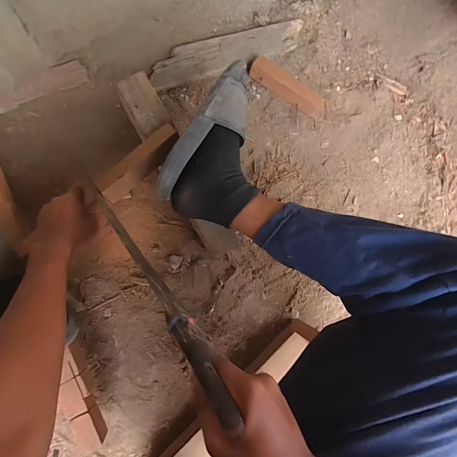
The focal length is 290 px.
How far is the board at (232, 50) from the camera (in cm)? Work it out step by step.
Endpoints: (149, 76), (298, 36)
Actual size ≈ 33.8 cm
Size in the image = √((298 - 149)² + (76 - 36)²) = 154 px
Depth = focal length · actual size / size in the image = 290 · 33.8 / 154 = 63.6 cm
